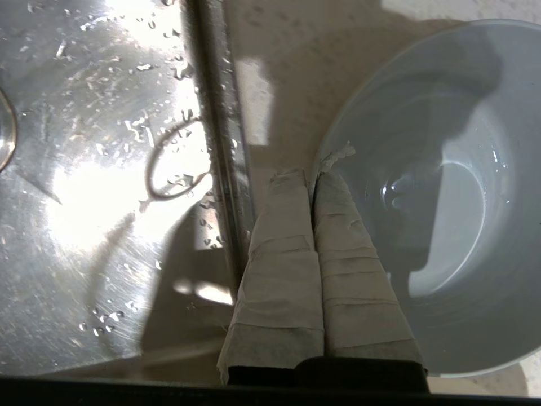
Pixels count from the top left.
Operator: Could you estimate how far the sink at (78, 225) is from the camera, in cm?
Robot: 36.1
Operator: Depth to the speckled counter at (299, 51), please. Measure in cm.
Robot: 16.7
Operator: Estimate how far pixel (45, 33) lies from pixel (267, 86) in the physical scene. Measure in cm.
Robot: 27.8
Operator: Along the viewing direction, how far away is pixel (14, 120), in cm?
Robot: 33.8
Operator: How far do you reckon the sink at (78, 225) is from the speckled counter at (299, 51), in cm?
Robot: 29.7
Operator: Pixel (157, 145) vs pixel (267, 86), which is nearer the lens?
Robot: pixel (267, 86)
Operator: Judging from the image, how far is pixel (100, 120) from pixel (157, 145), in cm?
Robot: 5.7
